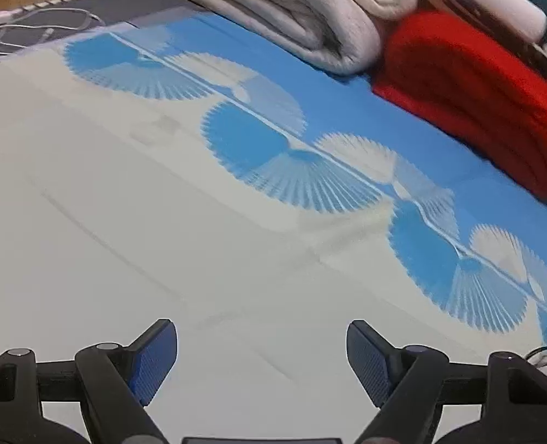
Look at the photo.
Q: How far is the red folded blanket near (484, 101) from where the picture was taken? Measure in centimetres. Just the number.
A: 79.1
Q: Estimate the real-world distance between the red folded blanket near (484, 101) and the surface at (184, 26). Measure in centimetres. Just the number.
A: 67.8
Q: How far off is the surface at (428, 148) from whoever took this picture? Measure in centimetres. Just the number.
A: 77.8
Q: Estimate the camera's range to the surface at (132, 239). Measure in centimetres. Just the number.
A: 36.7
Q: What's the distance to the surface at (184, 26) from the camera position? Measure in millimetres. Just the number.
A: 788
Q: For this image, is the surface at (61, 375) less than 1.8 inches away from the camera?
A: no
